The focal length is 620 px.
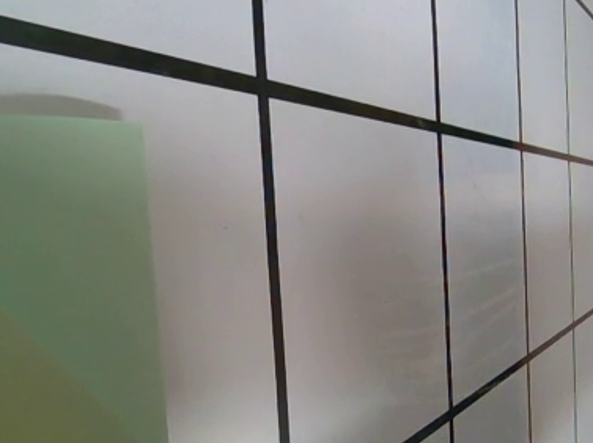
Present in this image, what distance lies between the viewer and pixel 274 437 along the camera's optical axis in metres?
0.13

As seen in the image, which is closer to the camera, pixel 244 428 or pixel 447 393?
pixel 244 428

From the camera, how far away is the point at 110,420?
0.307ft

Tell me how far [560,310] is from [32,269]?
33.4 cm

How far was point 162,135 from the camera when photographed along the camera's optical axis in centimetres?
11.3

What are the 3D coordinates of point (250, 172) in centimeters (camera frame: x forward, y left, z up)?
(13.4, 1.0, 1.0)

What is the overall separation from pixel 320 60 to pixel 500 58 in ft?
0.50

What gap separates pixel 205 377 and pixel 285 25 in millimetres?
82

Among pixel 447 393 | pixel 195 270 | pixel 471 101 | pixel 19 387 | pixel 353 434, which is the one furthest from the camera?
pixel 471 101

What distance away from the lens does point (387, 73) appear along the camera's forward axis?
19.1cm

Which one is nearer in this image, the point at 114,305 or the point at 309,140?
the point at 114,305

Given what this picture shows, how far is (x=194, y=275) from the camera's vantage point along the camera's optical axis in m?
0.12

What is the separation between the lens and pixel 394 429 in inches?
7.21

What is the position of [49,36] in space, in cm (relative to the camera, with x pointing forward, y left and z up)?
(9.5, 3.8, 2.8)

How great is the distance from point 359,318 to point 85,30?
10.3 centimetres

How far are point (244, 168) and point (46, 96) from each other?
0.05 m

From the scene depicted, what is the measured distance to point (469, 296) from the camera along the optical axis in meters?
0.24

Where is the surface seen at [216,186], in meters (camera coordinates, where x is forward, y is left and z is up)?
(0.124, 0.016, 0.007)

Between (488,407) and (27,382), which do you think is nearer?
(27,382)

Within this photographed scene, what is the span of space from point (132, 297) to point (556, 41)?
0.34 m

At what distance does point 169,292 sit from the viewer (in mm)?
111

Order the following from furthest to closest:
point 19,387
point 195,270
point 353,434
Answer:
1. point 353,434
2. point 195,270
3. point 19,387

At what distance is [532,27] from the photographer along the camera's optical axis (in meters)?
0.33
